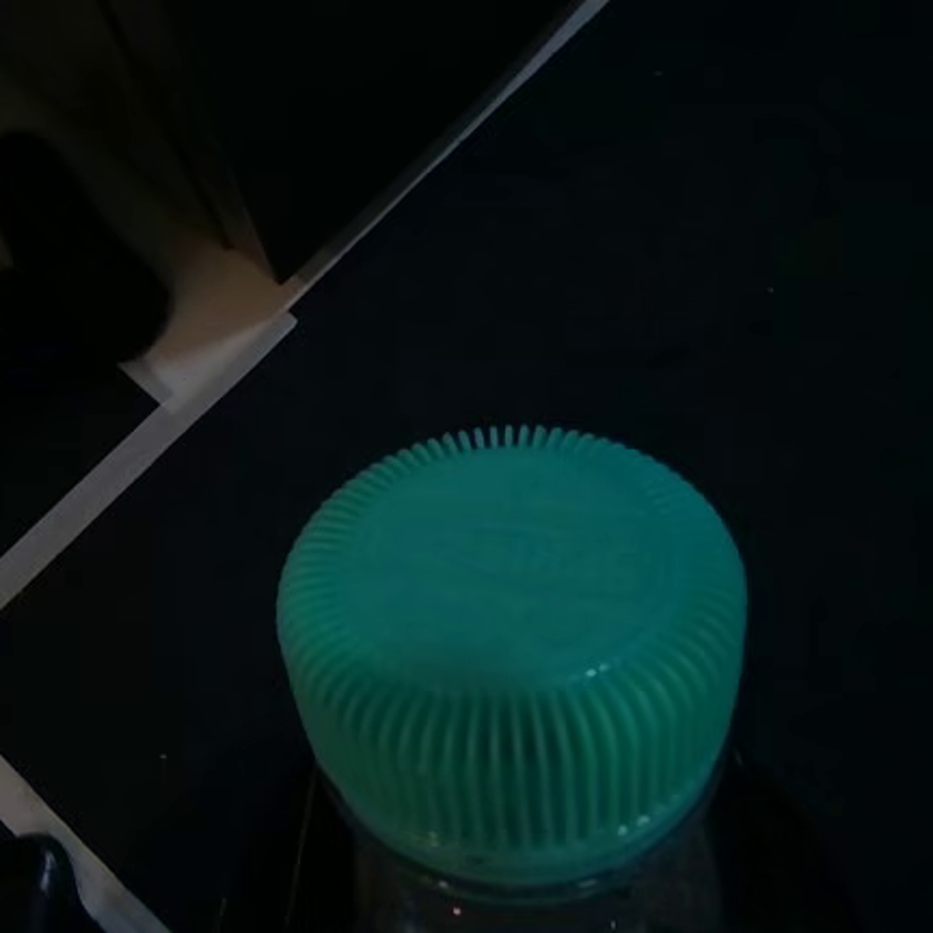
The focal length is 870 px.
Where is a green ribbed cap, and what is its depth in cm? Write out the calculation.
Position in the image: (510, 605)
Endpoints: (286, 656), (739, 656)
Size in the image = 739 − 286 = 453 px
Actual size ≈ 3.6 cm
Depth = focal length × actual size / size in the image = 870 × 3.6 / 453 = 6.9 cm
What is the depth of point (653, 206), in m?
0.65
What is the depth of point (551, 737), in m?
0.06
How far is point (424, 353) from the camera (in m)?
0.64
